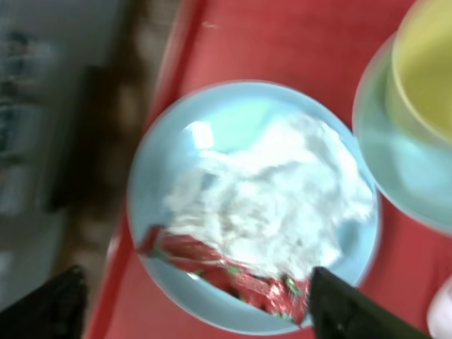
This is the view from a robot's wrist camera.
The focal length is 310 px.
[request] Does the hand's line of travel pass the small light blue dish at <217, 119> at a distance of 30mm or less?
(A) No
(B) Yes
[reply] (B)
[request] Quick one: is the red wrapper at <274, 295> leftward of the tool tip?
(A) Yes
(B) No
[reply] (B)
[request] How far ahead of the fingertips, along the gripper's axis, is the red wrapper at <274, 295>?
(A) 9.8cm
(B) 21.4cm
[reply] (A)
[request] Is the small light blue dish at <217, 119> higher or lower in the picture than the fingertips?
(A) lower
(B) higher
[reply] (B)
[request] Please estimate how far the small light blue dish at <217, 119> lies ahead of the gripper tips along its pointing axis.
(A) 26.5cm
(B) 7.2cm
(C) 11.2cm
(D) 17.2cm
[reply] (D)
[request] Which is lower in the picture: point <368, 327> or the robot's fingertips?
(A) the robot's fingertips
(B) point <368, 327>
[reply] (B)
